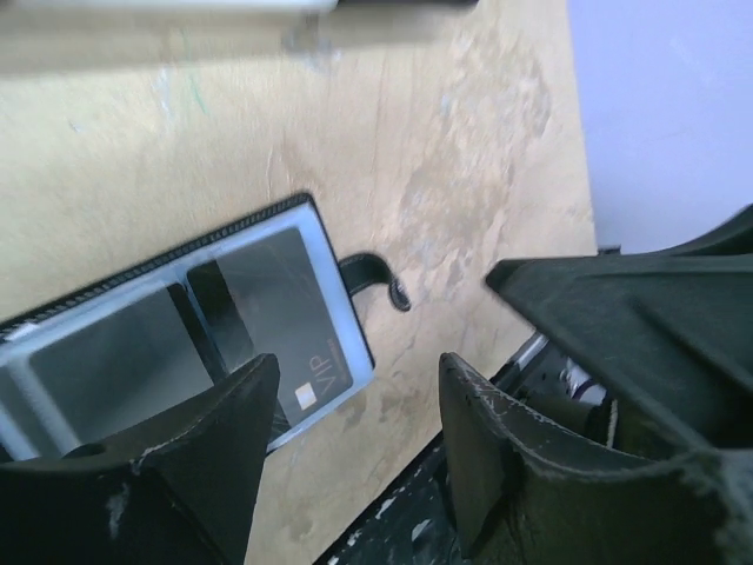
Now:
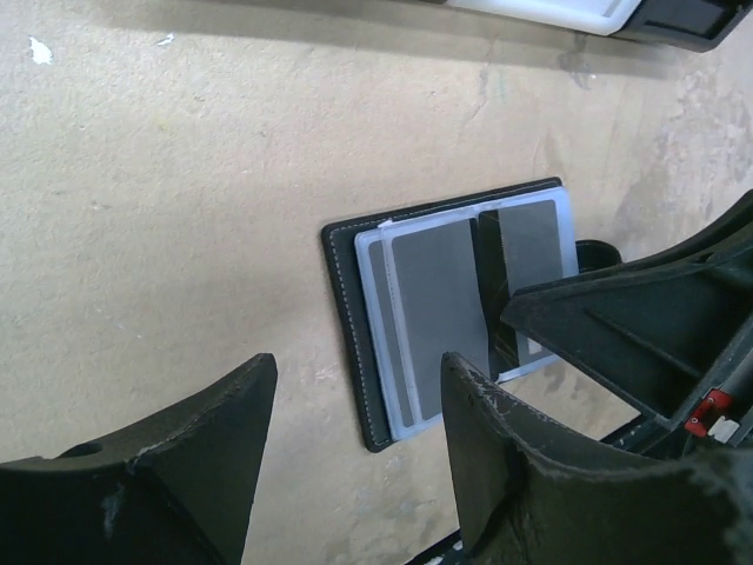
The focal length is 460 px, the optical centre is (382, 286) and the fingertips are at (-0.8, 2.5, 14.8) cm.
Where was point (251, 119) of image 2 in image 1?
out of view
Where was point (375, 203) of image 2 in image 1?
[3, 303]
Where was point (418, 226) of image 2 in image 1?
[77, 322]
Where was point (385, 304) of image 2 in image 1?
[40, 442]
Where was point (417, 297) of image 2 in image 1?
[100, 414]
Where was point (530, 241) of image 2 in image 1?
[272, 284]
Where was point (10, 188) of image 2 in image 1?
out of view
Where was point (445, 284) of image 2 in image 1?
[147, 381]
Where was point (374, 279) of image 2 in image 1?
[12, 418]
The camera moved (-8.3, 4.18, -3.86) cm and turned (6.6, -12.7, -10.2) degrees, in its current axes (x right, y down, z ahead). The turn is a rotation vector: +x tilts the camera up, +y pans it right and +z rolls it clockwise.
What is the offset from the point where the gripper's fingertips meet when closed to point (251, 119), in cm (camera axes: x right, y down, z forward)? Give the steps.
Same point in image 1: out of view, so can't triangulate
Estimated depth ≈ 17.0 cm
Right of the camera = (x - centre x) · depth / focal length = (251 - 382) · 17.0 / 460 = -4.8 cm
Down from the camera = (y - centre y) · depth / focal length = (119 - 286) · 17.0 / 460 = -6.2 cm
Offset = (right, down, depth) - fingertips = (-4.8, -6.2, 17.0) - (-0.8, 2.5, 14.8) = (-4.0, -8.7, 2.2) cm
Between the fingers? no
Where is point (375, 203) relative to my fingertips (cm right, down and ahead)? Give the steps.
Same point in image 1: (3, 303)
Lens distortion: small
Without the rotation = (3, 303) rotated by (-6.6, 12.7, 10.2) degrees = (147, 300)
Shift in x = 147 - 375 = -228 px
Pixels from centre = 147 - 382 = -235 px
Depth = (focal length · move right - pixels from centre · move ahead) / shift = (460 · (-8.3) - (-235) · (-3.86)) / (-228) = (-3818 - 907.1) / (-228) = -4725.1 / (-228) = 20.7 cm
Right of the camera = (x - centre x) · depth / focal length = (375 - 382) · 20.7 / 460 = -0.3 cm
Down from the camera = (y - centre y) · depth / focal length = (203 - 286) · 20.7 / 460 = -3.7 cm
Offset = (right, down, depth) - fingertips = (-0.3, -3.7, 20.7) - (-0.8, 2.5, 14.8) = (0.5, -6.2, 5.9) cm
Between the fingers? no
